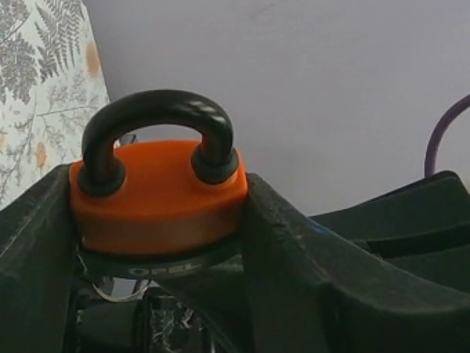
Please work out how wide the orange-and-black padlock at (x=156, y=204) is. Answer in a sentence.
A gripper closing on the orange-and-black padlock at (x=156, y=204) needs an opening of about 4.1 centimetres.
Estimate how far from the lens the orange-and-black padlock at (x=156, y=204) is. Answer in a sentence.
Along the camera's viewing axis, the orange-and-black padlock at (x=156, y=204) is 12.1 centimetres out.
